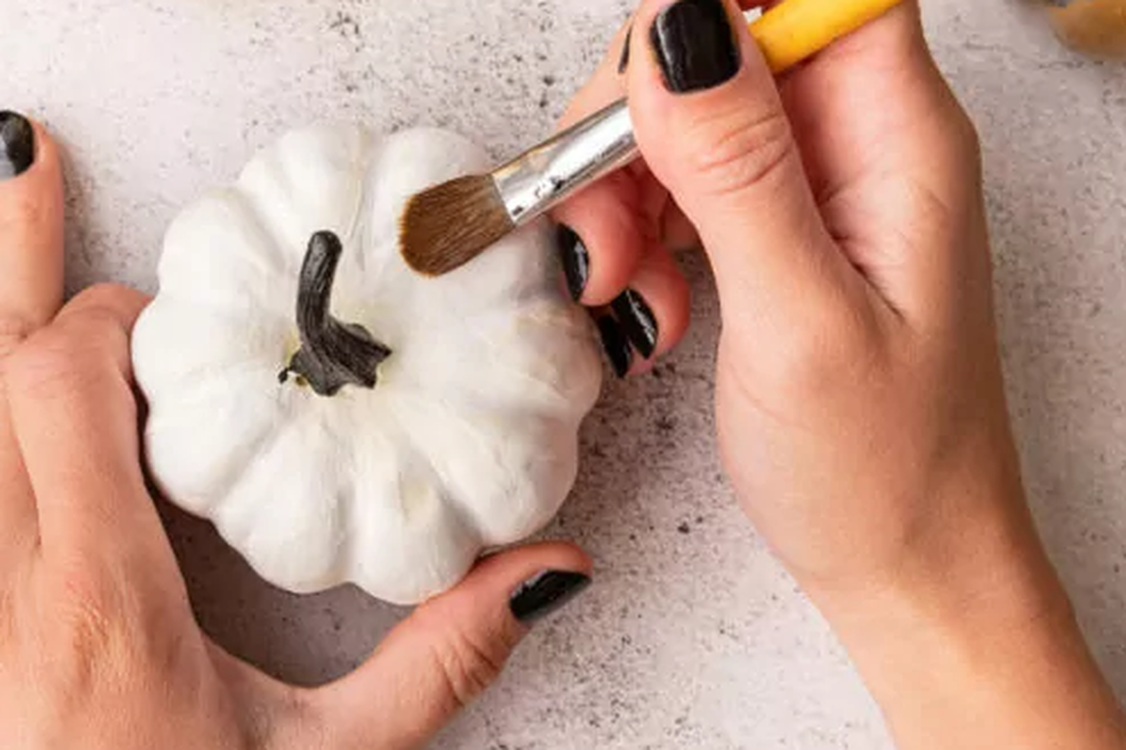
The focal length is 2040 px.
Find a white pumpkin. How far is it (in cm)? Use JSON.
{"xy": [356, 370], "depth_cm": 32.7}
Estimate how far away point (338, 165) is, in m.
0.355
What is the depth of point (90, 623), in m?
0.352
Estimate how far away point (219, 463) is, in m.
0.344
